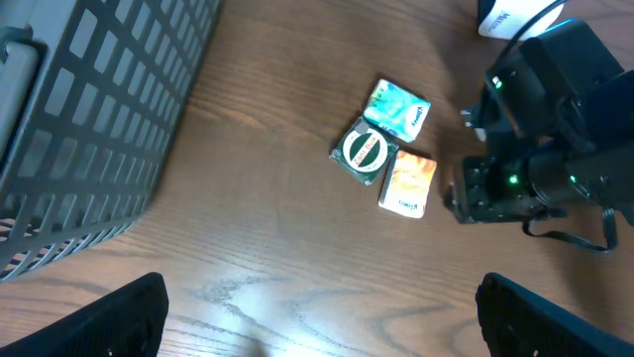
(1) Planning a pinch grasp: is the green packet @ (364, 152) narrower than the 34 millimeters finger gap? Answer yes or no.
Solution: no
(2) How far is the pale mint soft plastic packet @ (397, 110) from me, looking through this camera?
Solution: 401 millimeters
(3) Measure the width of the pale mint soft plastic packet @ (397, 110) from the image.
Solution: 74 millimeters
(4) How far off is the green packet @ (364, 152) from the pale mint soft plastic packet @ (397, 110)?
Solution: 67 millimeters
